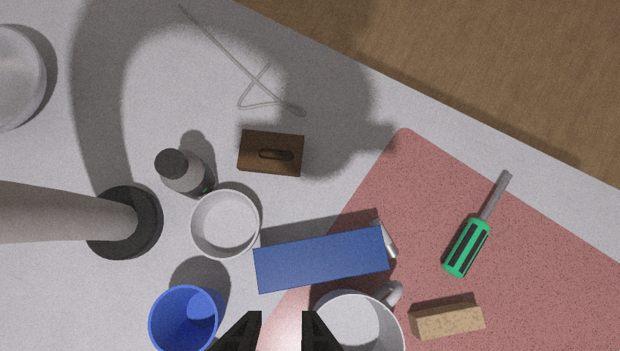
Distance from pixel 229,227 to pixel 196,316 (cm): 11
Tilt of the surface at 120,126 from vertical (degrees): 90
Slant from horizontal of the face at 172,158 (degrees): 0
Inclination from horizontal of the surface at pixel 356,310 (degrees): 0
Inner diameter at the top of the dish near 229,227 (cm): 8
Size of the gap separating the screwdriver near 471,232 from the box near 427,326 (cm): 3
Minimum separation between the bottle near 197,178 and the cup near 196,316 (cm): 10
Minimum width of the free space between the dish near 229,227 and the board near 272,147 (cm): 3
